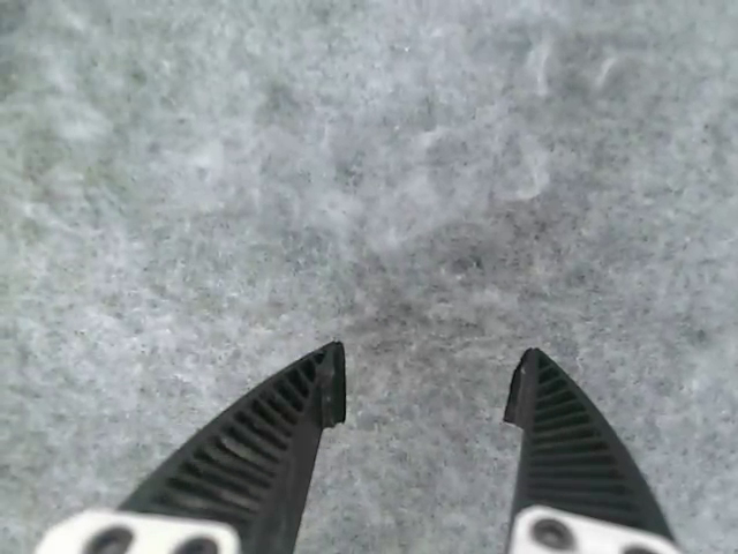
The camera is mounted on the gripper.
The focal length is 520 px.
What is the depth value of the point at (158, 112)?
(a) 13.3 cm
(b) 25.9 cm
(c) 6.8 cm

a

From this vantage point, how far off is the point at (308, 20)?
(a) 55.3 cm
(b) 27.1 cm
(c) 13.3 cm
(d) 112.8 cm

c

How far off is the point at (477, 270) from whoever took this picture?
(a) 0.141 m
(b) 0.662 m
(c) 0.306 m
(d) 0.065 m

a

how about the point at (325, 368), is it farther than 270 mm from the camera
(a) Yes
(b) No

b

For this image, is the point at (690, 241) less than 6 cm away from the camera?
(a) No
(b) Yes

a

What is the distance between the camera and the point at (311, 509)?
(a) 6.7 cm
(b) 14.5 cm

b

